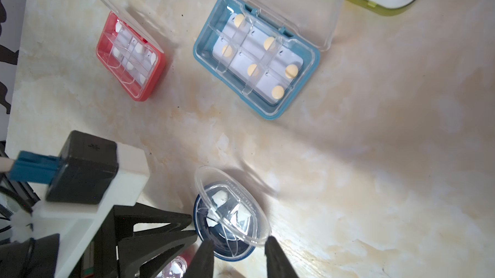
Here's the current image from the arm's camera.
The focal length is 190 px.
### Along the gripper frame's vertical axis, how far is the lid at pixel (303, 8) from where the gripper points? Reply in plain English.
It's 117 millimetres up in the gripper's frame.

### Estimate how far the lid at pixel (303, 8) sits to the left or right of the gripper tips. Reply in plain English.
55 millimetres right, approximately.

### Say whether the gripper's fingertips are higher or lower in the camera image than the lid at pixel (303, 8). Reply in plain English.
The gripper's fingertips are lower in the camera image.

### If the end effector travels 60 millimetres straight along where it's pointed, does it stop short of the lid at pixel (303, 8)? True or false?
true

